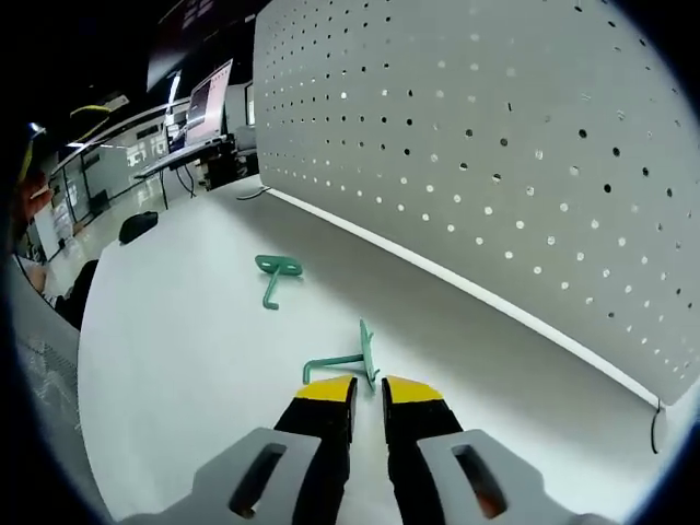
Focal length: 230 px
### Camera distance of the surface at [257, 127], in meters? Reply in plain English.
Measured from the camera, the surface at [257, 127] is 0.318 meters away.

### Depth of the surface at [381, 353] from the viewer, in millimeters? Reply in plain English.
Measured from the camera, the surface at [381, 353] is 141 millimeters away.

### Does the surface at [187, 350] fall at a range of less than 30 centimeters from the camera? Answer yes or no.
Yes.

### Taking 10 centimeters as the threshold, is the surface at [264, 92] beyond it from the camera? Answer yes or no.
Yes.

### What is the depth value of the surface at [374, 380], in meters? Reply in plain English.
In this image, the depth of the surface at [374, 380] is roughly 0.124 meters.

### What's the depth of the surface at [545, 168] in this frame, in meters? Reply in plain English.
From where the picture was taken, the surface at [545, 168] is about 0.102 meters away.

